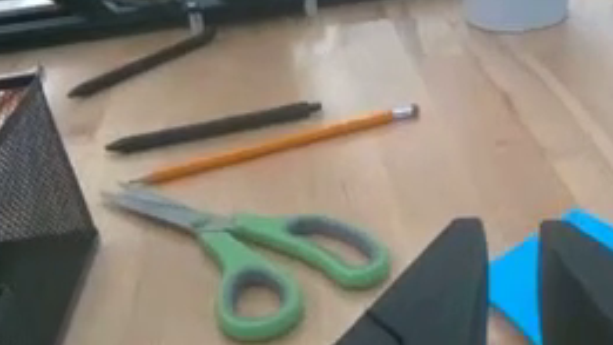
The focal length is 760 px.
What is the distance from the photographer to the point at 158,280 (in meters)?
0.41

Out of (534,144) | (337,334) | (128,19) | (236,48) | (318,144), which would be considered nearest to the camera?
(337,334)

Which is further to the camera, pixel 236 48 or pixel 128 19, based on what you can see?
pixel 128 19

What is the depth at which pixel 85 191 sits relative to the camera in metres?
0.50

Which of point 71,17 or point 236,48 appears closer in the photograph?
point 236,48

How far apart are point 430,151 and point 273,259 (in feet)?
0.43

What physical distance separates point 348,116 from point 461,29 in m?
0.17

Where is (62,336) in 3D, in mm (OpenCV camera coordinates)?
(-109, 75, 381)

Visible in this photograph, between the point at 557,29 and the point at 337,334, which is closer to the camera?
the point at 337,334

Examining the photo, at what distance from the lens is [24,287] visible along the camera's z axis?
0.36m

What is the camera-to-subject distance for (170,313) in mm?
383

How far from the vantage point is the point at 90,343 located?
375 mm

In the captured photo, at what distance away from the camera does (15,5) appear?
2.640ft

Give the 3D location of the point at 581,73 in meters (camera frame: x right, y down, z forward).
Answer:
(0.203, -0.073, 0.537)

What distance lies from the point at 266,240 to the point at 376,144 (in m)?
0.12

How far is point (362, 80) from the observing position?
0.58 meters

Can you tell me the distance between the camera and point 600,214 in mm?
387

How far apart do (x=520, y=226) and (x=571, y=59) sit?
22.3 centimetres

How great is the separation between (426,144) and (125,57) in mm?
332

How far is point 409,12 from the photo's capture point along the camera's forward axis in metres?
0.70

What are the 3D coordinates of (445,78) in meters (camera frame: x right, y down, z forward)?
(0.105, -0.071, 0.566)

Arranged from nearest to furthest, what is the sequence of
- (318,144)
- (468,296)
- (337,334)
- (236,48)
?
1. (468,296)
2. (337,334)
3. (318,144)
4. (236,48)

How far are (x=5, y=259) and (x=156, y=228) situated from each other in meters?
0.10
